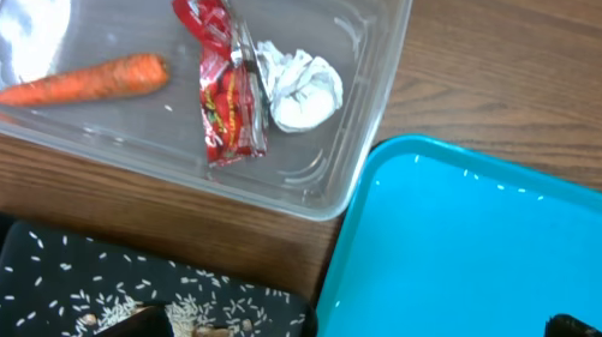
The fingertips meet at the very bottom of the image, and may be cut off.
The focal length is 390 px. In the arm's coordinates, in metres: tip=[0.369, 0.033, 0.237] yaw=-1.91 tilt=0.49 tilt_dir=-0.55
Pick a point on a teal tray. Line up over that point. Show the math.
Teal tray: at (484, 248)
Going straight down, the gripper lands at: (326, 235)
Error right in the picture ≈ 0.142 m
Error up in the picture ≈ -0.011 m
Picture right, in the arm's axes = (cos(yaw), sin(yaw)) = (cos(-1.91), sin(-1.91)) = (-0.333, -0.943)
Picture up, in the arm's axes = (-sin(yaw), cos(yaw)) = (0.943, -0.333)
Move = error right × picture right + error up × picture up = 0.142 × (-0.333, -0.943) + (-0.011) × (0.943, -0.333) = (-0.058, -0.130) m
New position = tip + move = (0.369, 0.033) + (-0.058, -0.130) = (0.311, -0.097) m
Length of the move = √((-0.058)² + (-0.130)²) = 0.142 m
Lined up before the move (within 0.02 m)? 0.142 ≥ 0.02, so no
